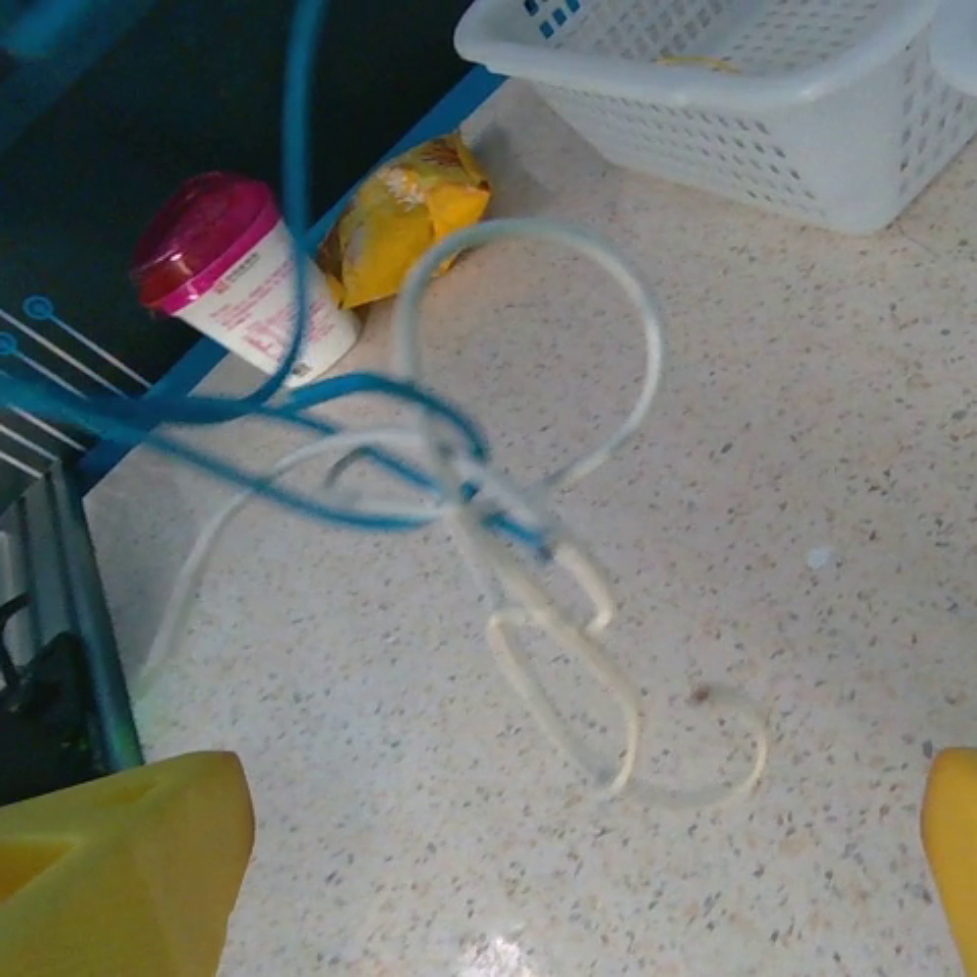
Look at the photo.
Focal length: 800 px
After releasing the yellow packet seen at (428, 194), which way in the camera image should the wrist move to get to the pink-lidded cup, left or right?
(A) left
(B) right
A
If you cut out the yellow packet seen at (428, 194) and the pink-lidded cup and pasted them in a row reversing their left-to-right order, which would be leftmost, the yellow packet seen at (428, 194) or the pink-lidded cup?
(A) the pink-lidded cup
(B) the yellow packet
B
Is the white basket seen at (835, 123) closer to the image's right edge than to its left edge?
(A) yes
(B) no
A
